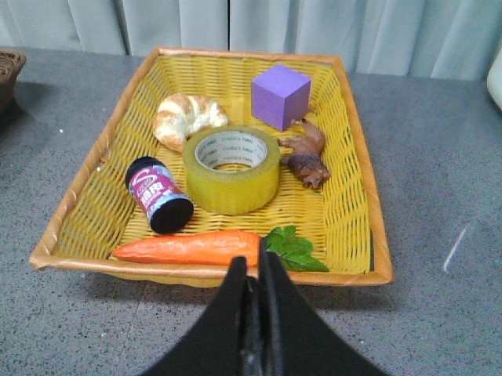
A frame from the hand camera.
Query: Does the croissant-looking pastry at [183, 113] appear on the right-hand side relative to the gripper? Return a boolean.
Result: false
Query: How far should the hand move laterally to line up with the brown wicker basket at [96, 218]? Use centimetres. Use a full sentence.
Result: The left-right offset of the brown wicker basket at [96, 218] with respect to the end effector is 15.2 cm left.
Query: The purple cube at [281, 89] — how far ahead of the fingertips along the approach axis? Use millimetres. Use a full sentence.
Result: The gripper's remaining advance to be level with the purple cube at [281, 89] is 421 mm.
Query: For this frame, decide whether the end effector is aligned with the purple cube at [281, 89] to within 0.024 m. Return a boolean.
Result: false
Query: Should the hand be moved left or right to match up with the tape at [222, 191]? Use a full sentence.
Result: The tape at [222, 191] lies to the gripper's left.
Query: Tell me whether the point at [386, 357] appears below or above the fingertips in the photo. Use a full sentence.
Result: The point at [386, 357] appears below the fingertips in the photo.
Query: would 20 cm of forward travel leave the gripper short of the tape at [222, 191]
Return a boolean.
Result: true
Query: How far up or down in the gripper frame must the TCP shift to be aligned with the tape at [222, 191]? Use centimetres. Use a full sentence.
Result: The TCP, moving up or down in the tool frame to center on the tape at [222, 191], needs to go 8.2 cm down.
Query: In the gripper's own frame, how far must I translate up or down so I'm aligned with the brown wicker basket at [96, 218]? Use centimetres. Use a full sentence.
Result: For the arm to point straight at the brown wicker basket at [96, 218], its up/down shift in the gripper's frame is 9.8 cm down.
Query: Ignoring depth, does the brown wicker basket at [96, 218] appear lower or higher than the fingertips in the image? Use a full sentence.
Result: The brown wicker basket at [96, 218] is higher in the image.
